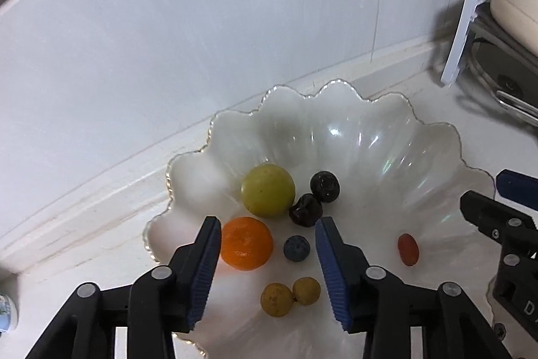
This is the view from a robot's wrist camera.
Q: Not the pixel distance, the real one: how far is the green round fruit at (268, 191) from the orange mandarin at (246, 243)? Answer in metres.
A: 0.048m
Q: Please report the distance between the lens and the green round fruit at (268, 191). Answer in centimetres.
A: 22.0cm
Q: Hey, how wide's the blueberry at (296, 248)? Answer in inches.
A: 0.9in
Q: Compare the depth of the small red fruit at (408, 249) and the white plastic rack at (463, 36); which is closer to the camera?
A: The small red fruit
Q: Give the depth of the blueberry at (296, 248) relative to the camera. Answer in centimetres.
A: 21.0cm
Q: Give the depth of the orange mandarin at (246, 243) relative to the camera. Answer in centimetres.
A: 19.8cm
